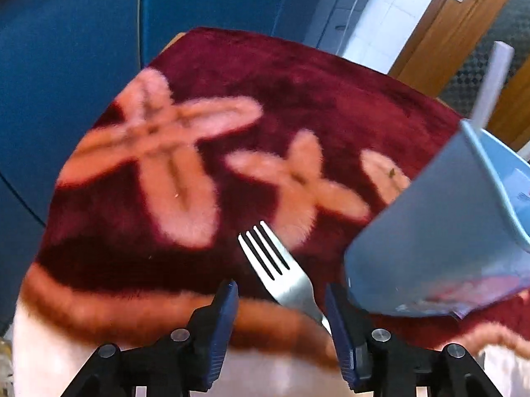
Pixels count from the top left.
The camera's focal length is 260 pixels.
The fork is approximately 0.024 metres in width.
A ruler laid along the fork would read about 0.066 metres.
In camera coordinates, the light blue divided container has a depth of 0.082 metres.
